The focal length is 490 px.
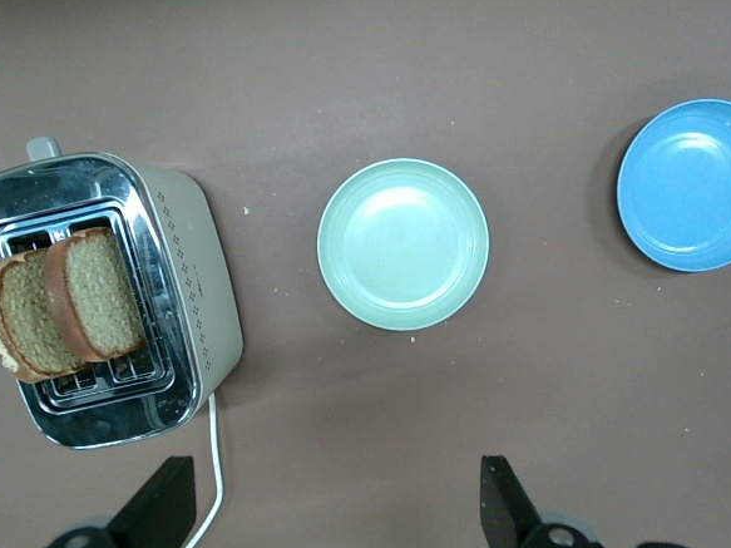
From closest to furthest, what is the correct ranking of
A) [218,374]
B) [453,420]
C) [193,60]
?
[218,374] → [193,60] → [453,420]

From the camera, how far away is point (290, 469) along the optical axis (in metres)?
0.616

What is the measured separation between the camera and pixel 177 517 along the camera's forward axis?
137 millimetres

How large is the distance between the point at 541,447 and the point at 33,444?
0.645m

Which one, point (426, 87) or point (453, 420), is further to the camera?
point (453, 420)

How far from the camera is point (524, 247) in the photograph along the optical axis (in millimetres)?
588

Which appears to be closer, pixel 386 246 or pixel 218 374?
pixel 218 374

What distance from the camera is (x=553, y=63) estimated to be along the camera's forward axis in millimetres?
565

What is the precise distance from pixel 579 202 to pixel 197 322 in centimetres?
45.4

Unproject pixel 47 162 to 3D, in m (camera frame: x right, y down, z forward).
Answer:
(-0.258, -0.091, 0.395)

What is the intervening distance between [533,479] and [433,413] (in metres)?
0.162

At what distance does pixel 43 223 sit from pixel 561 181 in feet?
1.756

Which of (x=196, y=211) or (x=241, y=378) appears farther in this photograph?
(x=241, y=378)

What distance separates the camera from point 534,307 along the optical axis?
59.7 cm

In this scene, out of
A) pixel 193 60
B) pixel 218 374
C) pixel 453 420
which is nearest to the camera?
pixel 218 374

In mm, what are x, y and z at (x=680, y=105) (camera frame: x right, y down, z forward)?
(359, -192, 549)

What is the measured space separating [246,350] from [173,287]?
20.4cm

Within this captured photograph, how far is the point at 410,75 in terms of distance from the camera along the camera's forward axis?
0.565 m

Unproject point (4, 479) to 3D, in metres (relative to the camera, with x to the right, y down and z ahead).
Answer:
(-0.458, 0.261, 0.612)

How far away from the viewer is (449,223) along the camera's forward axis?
57.5 cm

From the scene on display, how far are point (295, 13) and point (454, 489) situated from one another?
0.613 metres

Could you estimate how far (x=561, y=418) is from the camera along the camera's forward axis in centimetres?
61.3

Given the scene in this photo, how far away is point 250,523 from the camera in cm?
62.4
